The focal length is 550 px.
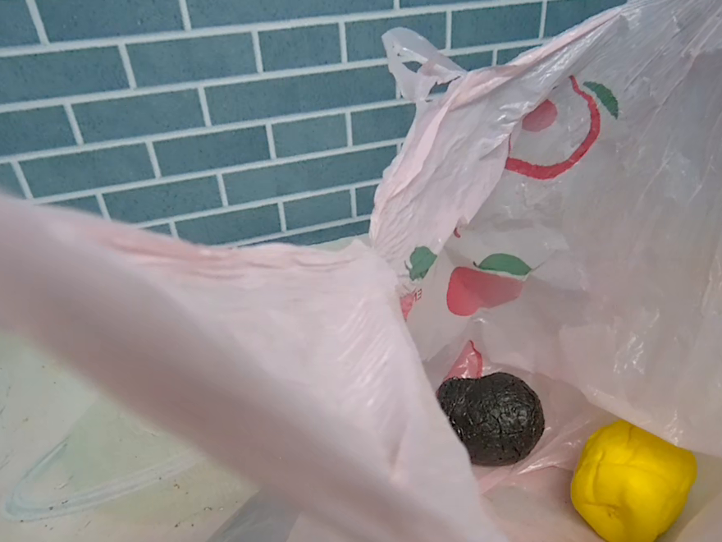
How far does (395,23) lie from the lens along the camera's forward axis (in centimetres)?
66.7

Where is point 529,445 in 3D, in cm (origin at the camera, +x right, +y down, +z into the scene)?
(11.0, 10.7, 33.8)

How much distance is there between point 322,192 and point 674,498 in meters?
0.53

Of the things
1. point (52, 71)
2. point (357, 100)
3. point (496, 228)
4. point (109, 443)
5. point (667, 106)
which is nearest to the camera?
point (667, 106)

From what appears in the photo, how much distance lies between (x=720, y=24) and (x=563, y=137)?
0.07 meters

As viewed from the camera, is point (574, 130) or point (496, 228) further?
point (496, 228)

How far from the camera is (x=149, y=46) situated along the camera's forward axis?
60.0 cm

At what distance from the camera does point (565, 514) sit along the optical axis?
326mm

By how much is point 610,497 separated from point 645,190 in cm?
15.8

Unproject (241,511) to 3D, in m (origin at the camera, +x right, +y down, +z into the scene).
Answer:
(-0.080, 0.153, 0.358)

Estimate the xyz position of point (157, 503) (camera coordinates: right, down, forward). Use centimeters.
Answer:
(-14.1, 15.3, 37.3)

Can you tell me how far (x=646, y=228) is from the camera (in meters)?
0.27

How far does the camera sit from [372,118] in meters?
0.70

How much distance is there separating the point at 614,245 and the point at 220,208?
50.2 cm

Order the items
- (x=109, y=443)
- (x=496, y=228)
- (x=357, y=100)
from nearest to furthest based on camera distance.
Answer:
(x=496, y=228) → (x=109, y=443) → (x=357, y=100)

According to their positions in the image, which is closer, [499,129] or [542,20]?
[499,129]

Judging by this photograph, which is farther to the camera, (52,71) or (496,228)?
(52,71)

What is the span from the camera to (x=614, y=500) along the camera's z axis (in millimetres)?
290

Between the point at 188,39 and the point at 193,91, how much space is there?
0.144ft

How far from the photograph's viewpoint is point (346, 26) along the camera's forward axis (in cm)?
65.3

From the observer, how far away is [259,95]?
0.65m

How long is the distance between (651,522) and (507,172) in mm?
199

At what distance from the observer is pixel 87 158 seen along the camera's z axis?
0.62 meters
